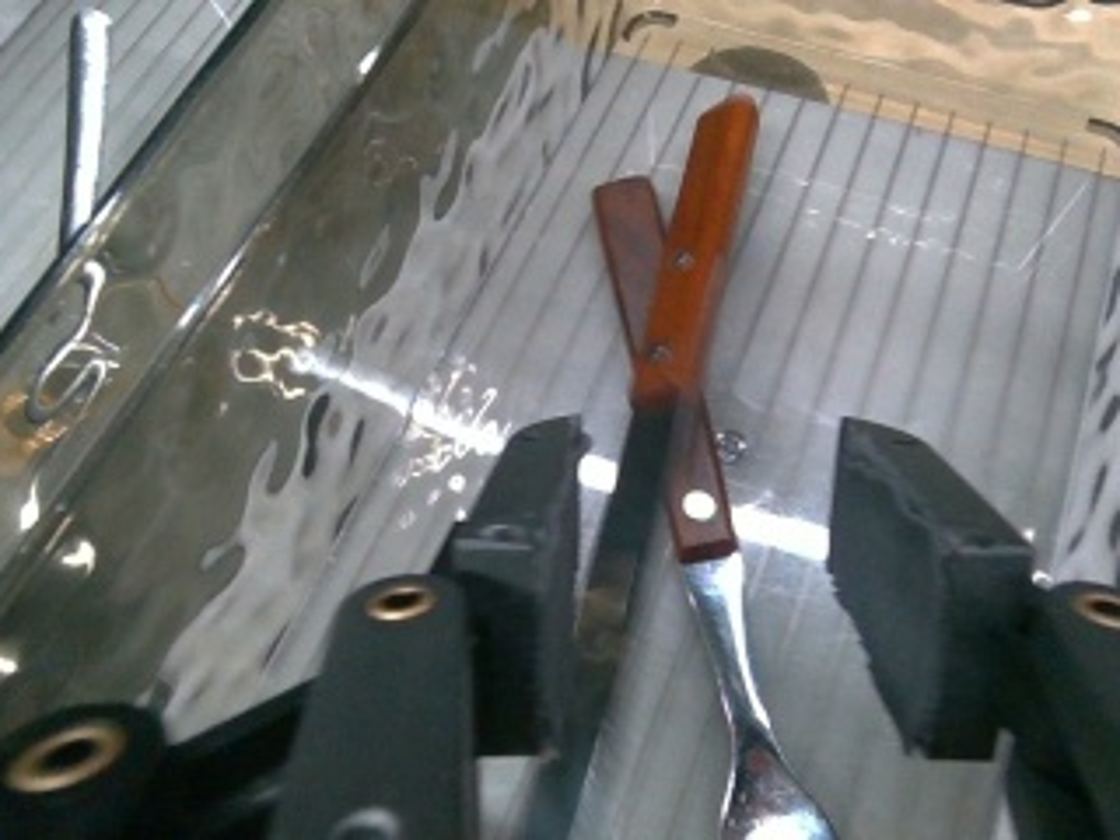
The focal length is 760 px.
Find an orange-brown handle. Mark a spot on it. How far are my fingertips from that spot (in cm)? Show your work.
Where the fingertips would meet: pixel (692, 464), depth ≈ 11.2 cm
Orange-brown handle: pixel (712, 187), depth ≈ 18.7 cm
Forward = object depth − fingertip depth = 18.7 − 11.2 = 7.5 cm
Right of the fingertips ≈ 1.1 cm
Down from the fingertips ≈ -6.4 cm
Distance = √(forward² + right² + down²) = √(7.5² + 1.1² + (-6.4)²) = 9.9 cm
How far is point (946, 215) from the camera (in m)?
0.198
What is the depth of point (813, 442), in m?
0.175
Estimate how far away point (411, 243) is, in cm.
15.7
